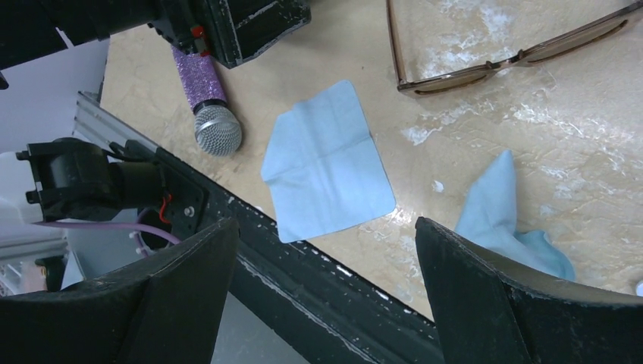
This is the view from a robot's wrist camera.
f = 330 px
the surface at x=446, y=320 z-depth ... 11.1cm.
the surface at x=390, y=239 distance to camera ... 29.7cm.
the surface at x=305, y=278 depth ... 34.5cm.
